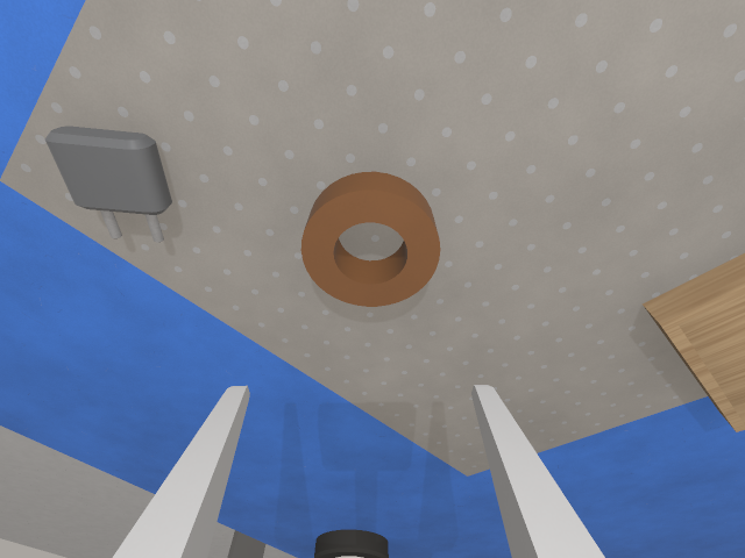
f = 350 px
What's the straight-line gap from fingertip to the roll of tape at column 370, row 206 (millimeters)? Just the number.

72

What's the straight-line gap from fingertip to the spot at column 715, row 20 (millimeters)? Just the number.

175

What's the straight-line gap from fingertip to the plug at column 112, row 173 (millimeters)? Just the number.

128

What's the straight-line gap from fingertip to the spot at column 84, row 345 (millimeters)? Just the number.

196

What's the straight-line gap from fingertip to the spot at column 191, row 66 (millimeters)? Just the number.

134

